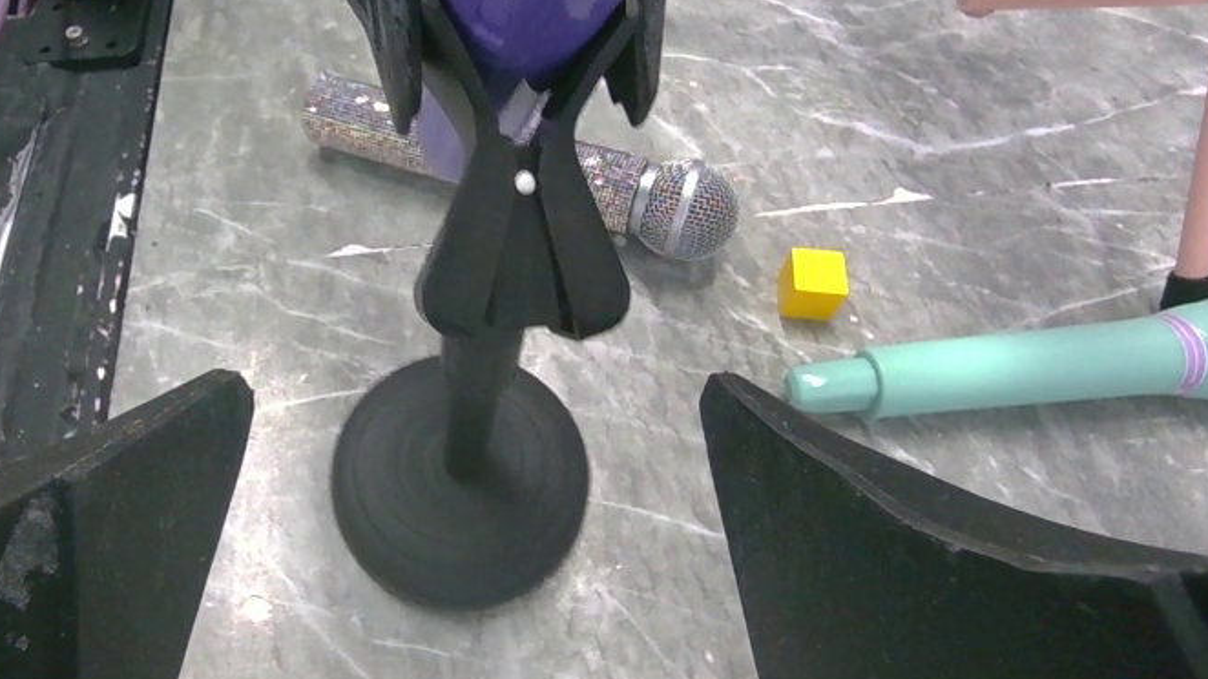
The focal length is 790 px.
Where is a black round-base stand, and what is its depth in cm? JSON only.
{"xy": [460, 457], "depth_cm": 31.3}
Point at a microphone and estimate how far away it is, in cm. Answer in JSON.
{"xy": [665, 201], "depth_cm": 37.5}
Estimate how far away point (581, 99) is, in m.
0.150
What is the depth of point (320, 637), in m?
0.315
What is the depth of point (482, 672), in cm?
30.8
